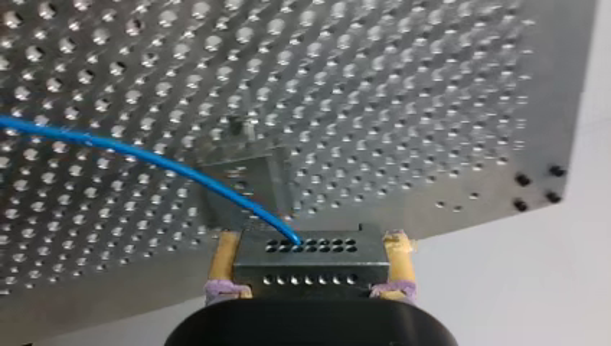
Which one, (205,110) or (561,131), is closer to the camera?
(205,110)

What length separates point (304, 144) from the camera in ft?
1.019

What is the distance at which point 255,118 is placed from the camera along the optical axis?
0.293m

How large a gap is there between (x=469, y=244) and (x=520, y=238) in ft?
0.169

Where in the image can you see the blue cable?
[146, 153]

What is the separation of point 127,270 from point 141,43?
0.625ft

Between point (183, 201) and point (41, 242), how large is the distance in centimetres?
11.3

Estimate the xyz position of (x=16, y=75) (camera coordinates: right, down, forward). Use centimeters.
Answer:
(-17.0, -6.4, 25.4)

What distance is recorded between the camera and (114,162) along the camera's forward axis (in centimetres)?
29.7

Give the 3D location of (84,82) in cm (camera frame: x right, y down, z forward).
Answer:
(-13.4, -6.1, 26.2)

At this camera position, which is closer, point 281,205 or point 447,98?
point 447,98

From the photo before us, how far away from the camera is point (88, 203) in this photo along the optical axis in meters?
0.318

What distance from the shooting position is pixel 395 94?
11.73 inches

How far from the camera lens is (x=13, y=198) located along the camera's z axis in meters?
0.303

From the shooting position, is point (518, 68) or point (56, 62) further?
point (518, 68)

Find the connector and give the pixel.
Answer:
[310, 265]

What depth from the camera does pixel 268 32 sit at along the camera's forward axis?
26.1 cm

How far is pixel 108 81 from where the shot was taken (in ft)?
0.866

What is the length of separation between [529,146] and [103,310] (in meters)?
0.382
